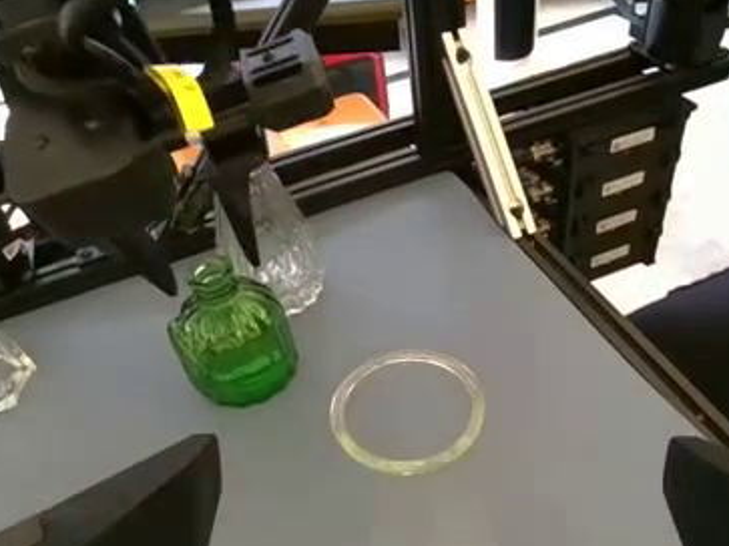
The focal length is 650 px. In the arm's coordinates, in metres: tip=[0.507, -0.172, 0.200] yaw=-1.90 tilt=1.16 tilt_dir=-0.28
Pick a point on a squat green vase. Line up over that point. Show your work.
Squat green vase: at (233, 340)
Going straight down, the gripper lands: below the picture
Gap right in the picture ≈ -0.108 m
Gap up in the picture ≈ 0.200 m
Picture right, in the arm's axes = (cos(yaw), sin(yaw)) = (cos(-1.90), sin(-1.90)) = (-0.323, -0.946)
Picture up, in the arm's axes = (-sin(yaw), cos(yaw)) = (0.946, -0.323)
Move = gap right · picture right + gap up · picture up = -0.108 · (-0.323, -0.946) + 0.200 · (0.946, -0.323) = (0.224, 0.038) m
Target = tip + move = (0.507, -0.172) + (0.224, 0.038) = (0.731, -0.134) m
Distance to move = √(0.224² + 0.038²) = 0.227 m
Lined up before the move (within 0.02 m)? 0.227 ≥ 0.02, so no
